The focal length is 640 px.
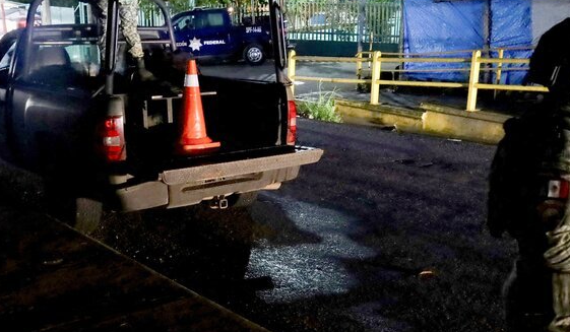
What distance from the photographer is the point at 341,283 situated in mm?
4340

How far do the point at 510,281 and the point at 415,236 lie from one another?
9.78 ft

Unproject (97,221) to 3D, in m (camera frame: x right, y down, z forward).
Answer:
(-1.55, 0.46, 5.23)

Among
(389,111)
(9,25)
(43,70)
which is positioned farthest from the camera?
(9,25)

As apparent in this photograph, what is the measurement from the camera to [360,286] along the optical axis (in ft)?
14.0

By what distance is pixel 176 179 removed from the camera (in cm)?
442

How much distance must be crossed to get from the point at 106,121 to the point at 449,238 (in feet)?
9.19

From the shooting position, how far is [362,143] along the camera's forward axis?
9075mm

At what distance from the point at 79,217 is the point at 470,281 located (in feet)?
9.96

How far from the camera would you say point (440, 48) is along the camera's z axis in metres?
16.3

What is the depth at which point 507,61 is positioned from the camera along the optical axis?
33.4 ft

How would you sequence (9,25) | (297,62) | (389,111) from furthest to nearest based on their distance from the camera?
(9,25)
(297,62)
(389,111)

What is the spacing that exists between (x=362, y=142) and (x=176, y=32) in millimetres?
13693

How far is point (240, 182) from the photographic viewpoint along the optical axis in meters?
4.99

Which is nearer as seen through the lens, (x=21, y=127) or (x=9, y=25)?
(x=21, y=127)

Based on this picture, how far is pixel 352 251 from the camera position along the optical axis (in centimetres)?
493

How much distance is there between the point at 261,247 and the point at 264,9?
1007 inches

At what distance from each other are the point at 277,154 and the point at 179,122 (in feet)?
3.11

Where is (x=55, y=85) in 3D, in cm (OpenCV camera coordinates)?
(-190, -66, 528)

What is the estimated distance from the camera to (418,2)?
16.4 metres

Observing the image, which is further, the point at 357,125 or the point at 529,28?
the point at 529,28

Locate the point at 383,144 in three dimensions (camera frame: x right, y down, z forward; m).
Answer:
(1.39, -0.30, 8.97)

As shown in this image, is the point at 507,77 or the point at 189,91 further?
the point at 507,77
